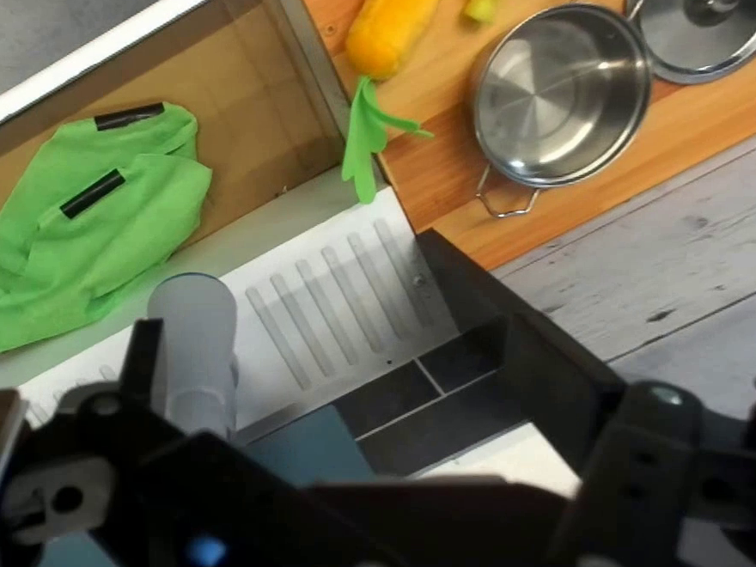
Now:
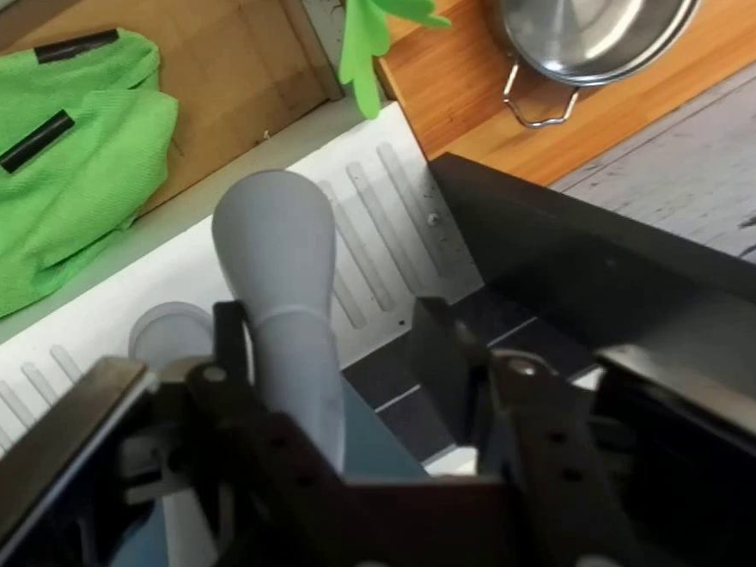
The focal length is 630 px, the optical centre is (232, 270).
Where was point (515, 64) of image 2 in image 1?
[487, 166]
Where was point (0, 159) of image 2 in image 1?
[63, 207]
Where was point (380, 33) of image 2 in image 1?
[378, 137]
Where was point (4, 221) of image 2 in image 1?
[63, 256]
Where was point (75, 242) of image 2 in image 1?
[121, 280]
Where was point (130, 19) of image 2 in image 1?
[175, 93]
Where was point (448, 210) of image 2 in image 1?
[431, 274]
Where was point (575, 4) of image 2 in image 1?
[539, 116]
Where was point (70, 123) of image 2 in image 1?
[122, 180]
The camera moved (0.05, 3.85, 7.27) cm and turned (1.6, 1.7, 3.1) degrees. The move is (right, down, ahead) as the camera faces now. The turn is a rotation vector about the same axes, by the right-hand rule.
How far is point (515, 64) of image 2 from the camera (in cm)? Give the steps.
Match in image 1: (487, 166)
Lens distortion: small
With the camera's turn undone = (487, 166) rotated by (-1.6, -1.7, -3.1) degrees = (459, 172)
Shift in y = 172 − 64 = 108 px
Pixels from centre = 172 − 270 = -98 px
Depth = (focal length × move down − pixels from centre × move ahead) / shift = (630 × 3.85 − (-98) × 7.27) / 108 = (2425.5 − (-712.46)) / 108 = 3137.96 / 108 = 29.1 cm
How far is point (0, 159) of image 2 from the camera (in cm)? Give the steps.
Match in image 1: (63, 207)
Lens distortion: small
With the camera's turn undone = (63, 207) rotated by (-1.6, -1.7, -3.1) degrees = (40, 234)
Shift in y = 234 − 159 = 75 px
Pixels from centre = 234 − 270 = -36 px
Depth = (focal length × move down − pixels from centre × move ahead) / shift = (630 × 3.85 − (-36) × 7.27) / 75 = (2425.5 − (-261.72)) / 75 = 2687.22 / 75 = 35.8 cm
